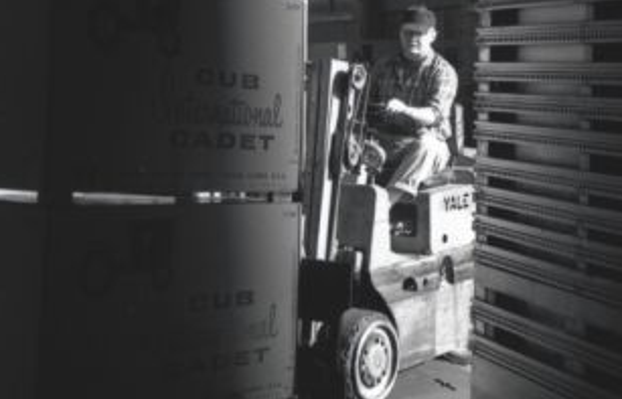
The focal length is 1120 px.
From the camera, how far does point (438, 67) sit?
7049mm

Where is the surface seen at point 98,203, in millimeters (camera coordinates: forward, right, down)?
(3741, -716, 15)

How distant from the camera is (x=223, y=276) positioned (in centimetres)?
414

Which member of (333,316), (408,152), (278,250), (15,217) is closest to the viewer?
(15,217)

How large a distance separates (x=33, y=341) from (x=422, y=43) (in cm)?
406

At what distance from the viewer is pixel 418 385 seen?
621 cm

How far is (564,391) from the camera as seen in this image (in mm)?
4504

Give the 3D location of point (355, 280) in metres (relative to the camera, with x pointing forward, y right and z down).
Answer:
(5.81, 0.22, 0.41)

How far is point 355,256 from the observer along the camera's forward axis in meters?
5.82

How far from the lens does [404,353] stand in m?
6.15

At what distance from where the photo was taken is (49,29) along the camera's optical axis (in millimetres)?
3522

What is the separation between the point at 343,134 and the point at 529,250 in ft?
4.21

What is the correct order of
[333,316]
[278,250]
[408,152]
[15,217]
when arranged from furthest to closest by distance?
1. [408,152]
2. [333,316]
3. [278,250]
4. [15,217]

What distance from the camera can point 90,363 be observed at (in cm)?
375

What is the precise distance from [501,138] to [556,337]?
34.5 inches

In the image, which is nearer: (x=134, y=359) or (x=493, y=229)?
(x=134, y=359)

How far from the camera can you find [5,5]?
3676 mm

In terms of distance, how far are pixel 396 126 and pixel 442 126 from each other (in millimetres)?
285

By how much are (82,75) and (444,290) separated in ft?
11.2

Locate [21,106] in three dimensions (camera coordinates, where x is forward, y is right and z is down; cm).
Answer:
(362, -95, -31)

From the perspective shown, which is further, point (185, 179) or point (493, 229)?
point (493, 229)

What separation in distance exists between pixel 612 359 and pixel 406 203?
2.44 metres
